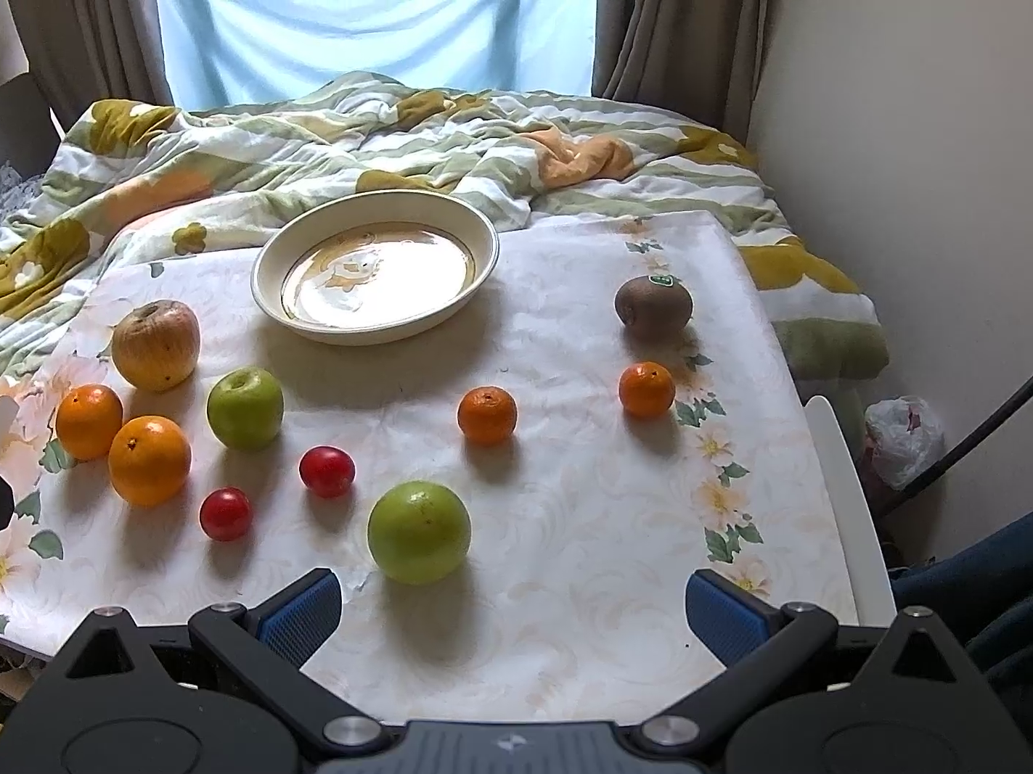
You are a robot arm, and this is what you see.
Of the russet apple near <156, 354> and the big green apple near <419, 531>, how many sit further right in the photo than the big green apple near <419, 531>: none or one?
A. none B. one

A

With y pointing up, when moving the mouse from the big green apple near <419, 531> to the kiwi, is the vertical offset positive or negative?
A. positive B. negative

A

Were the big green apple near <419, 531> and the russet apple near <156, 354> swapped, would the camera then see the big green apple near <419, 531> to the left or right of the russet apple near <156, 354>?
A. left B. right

A

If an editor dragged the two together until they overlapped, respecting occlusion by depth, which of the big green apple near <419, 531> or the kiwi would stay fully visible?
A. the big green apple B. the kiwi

A

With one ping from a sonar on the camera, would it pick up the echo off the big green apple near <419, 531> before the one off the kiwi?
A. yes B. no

A

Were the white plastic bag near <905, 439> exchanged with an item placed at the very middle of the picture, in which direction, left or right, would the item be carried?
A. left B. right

B

